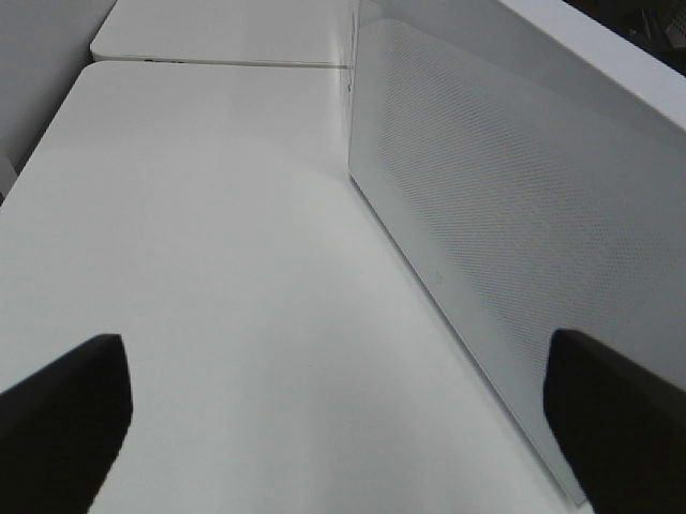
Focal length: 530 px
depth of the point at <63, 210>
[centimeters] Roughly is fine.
48
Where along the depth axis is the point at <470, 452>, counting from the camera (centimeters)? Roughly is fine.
34
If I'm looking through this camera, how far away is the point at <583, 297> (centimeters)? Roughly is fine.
26
